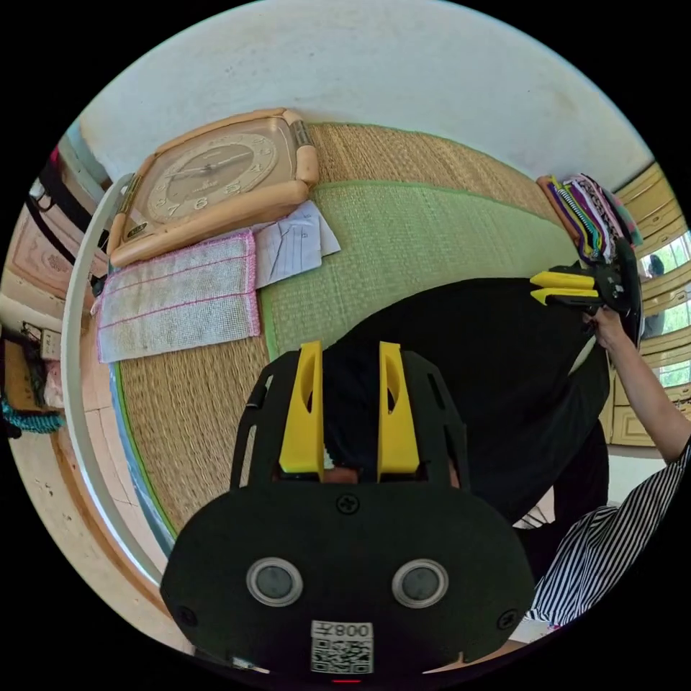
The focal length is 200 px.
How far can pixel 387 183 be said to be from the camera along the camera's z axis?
35.1 centimetres

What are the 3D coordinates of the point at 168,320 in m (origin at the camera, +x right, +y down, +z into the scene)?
(-0.282, -0.050, 0.237)

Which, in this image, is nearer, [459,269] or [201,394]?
[201,394]

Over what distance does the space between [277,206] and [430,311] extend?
0.987 ft

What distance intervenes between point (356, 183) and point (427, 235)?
0.183 m

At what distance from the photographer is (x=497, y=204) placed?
1.373ft

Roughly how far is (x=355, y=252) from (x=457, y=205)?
0.325 meters

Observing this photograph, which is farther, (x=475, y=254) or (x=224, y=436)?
(x=475, y=254)

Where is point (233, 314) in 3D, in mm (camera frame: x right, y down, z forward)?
(-165, -55, 259)

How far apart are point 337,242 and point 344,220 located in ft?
0.193

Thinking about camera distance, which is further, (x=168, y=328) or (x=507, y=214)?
(x=507, y=214)

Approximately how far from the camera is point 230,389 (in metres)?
0.266

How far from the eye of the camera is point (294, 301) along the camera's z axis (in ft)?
0.962

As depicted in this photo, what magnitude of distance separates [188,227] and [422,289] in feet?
1.292

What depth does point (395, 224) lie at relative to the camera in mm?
339

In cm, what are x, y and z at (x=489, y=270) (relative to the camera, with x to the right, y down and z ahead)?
(31.2, -18.4, 36.8)

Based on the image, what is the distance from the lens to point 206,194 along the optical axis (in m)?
0.251

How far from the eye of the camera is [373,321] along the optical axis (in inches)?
11.92

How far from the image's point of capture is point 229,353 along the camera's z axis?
0.889ft

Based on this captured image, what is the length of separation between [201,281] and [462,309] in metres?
0.440

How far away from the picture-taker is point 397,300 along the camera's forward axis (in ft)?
1.051
